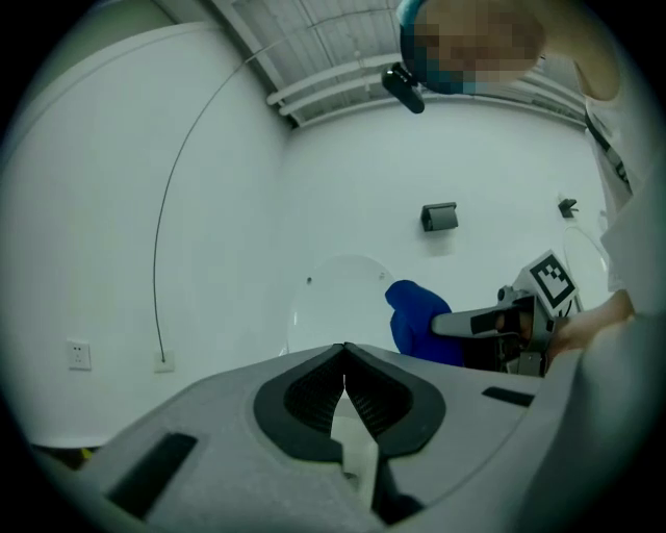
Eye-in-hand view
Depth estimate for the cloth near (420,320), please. 175 mm
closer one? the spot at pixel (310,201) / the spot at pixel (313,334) the spot at pixel (313,334)
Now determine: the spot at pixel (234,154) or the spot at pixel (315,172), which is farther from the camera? the spot at pixel (315,172)
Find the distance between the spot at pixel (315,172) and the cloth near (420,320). 1288 mm
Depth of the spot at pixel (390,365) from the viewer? 72 mm
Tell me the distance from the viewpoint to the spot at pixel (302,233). 1023 mm
